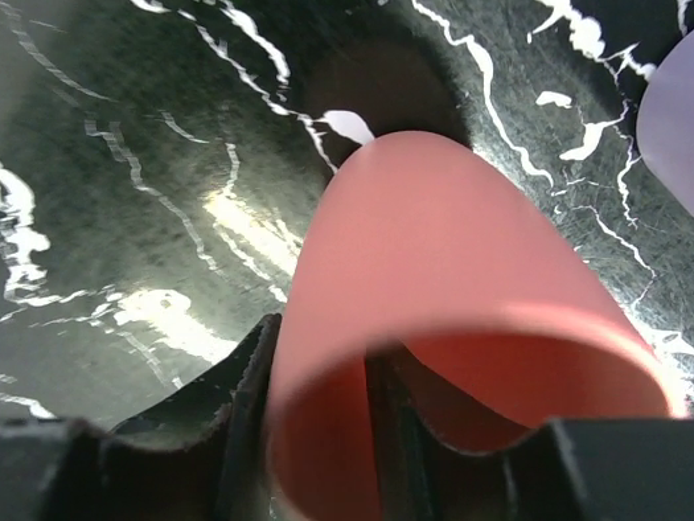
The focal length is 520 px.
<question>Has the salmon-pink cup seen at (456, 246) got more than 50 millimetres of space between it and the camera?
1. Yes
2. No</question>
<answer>1</answer>
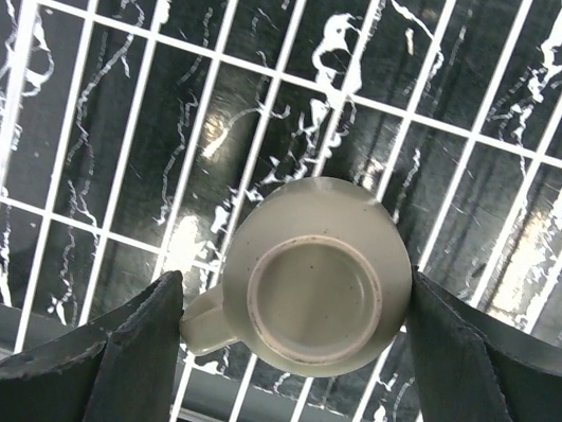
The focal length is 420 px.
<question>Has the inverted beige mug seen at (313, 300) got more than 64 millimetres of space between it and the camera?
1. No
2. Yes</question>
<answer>2</answer>
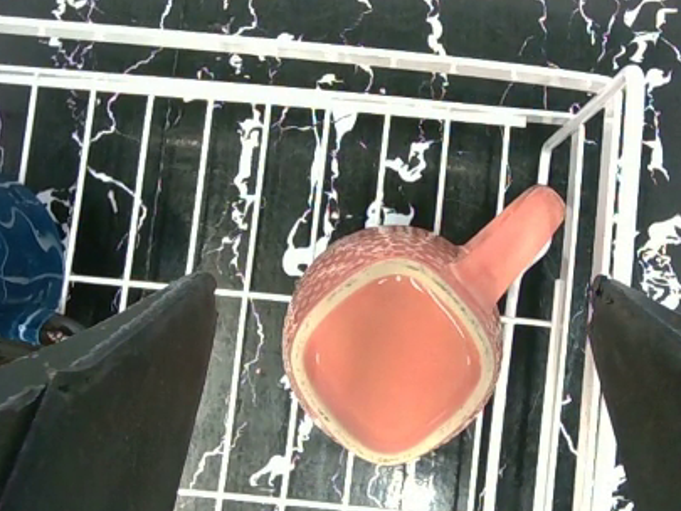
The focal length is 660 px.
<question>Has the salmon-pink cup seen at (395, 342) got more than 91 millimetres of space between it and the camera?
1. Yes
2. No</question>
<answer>1</answer>
